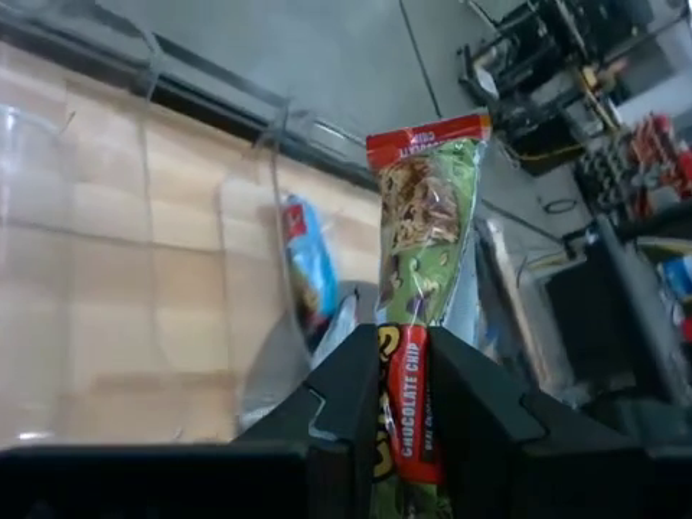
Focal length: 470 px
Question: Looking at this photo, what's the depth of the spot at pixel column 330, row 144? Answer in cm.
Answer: 57.8 cm or so.

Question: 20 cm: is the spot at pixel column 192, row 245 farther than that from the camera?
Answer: yes

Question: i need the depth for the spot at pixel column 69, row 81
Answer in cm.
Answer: It's 35.6 cm away.

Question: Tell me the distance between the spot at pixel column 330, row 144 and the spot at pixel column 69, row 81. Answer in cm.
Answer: Estimated: 29.2 cm.

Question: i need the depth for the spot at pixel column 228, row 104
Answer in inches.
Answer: 18.1 in or so.

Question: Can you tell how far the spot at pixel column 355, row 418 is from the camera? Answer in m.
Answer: Somewhere near 0.064 m.

